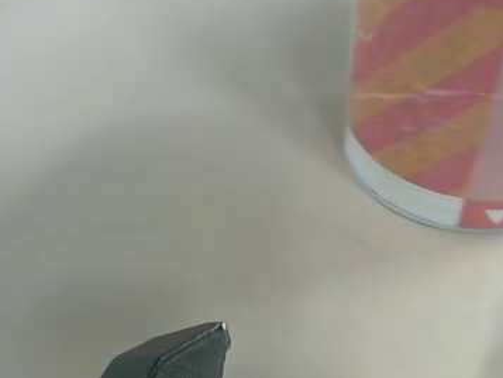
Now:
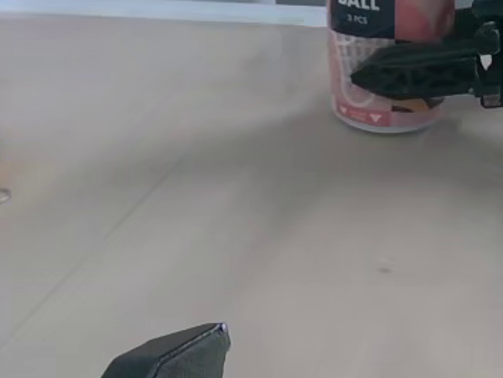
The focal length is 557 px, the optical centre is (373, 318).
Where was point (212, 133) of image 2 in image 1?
out of view
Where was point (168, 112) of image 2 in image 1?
out of view
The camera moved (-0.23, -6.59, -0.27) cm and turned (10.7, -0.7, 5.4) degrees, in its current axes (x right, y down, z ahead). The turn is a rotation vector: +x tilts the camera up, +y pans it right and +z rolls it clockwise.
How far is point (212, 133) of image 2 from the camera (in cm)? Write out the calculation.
In image 1: out of view, so can't triangulate
Depth: about 36.3 cm
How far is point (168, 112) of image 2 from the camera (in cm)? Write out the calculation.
In image 1: out of view, so can't triangulate
Depth: about 38.6 cm
